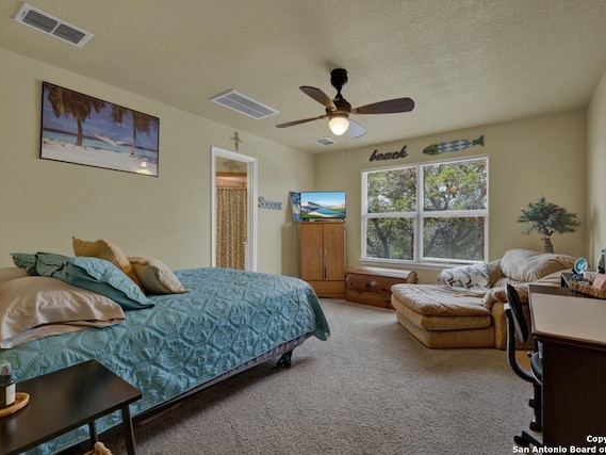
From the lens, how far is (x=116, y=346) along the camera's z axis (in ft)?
4.94

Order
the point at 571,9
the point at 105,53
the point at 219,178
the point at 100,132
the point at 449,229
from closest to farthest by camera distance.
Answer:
the point at 571,9 → the point at 105,53 → the point at 100,132 → the point at 449,229 → the point at 219,178

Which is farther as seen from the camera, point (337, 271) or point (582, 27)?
point (337, 271)

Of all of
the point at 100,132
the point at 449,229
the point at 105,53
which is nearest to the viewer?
the point at 105,53

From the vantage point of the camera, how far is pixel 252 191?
15.5 ft

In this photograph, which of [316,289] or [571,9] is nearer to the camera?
[571,9]

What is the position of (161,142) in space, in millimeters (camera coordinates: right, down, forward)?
(-1679, -1015, 3557)

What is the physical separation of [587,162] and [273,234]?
4.37 meters

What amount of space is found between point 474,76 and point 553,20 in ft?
2.54

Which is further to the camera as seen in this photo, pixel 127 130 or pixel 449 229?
pixel 449 229

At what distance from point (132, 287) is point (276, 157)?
365cm

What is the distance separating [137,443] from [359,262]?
425cm

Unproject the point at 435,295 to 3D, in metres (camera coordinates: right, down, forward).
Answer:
(1.53, 0.79, 3.29)

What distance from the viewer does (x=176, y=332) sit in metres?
1.74

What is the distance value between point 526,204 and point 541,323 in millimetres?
3382

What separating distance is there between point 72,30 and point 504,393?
4144mm

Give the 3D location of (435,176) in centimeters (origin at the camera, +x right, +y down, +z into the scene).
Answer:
(213, -82, 459)

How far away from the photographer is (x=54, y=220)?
2.79m

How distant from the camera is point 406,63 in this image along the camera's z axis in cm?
253

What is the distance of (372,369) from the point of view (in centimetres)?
249

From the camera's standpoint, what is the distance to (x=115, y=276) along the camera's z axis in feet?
5.76

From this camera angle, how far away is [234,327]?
2.03 m

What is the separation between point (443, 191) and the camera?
14.8ft
